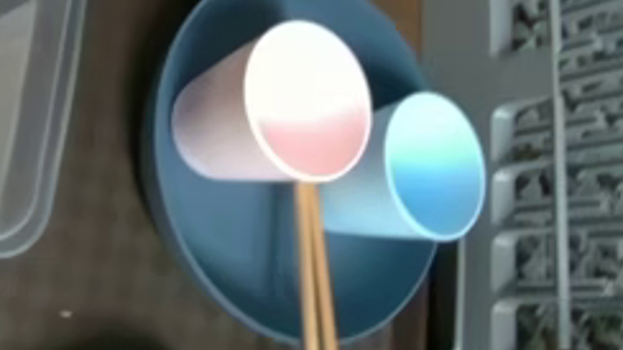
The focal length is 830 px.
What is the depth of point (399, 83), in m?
0.50
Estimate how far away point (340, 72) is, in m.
0.41
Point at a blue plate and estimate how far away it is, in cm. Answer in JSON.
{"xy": [223, 218], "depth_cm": 45.5}
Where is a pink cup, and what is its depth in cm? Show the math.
Position in the image: (274, 113)
Edges: (177, 98), (369, 103)
Size in the image = √((369 - 177)² + (103 - 98)²) = 192 px
Real size ≈ 9.5 cm
Distance from the camera = focal length · real size / size in the image = 830 · 9.5 / 192 = 41.1 cm
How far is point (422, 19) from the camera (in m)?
0.58
